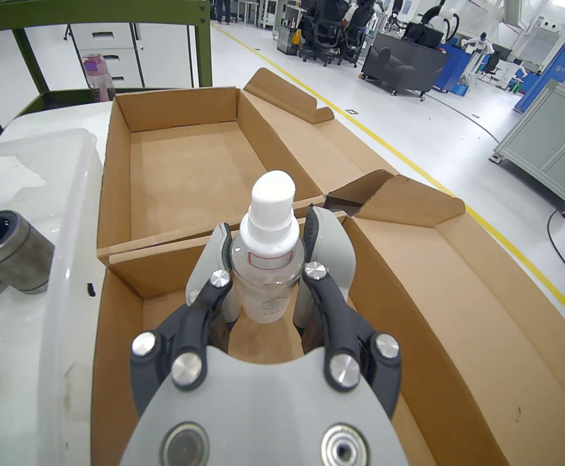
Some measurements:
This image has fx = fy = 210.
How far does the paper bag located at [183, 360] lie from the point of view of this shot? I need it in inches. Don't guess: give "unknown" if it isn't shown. unknown
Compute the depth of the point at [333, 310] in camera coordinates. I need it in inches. Approximately 2.9 inches
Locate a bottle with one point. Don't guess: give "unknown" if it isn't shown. [269, 283]
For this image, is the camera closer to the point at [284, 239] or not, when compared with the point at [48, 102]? Yes
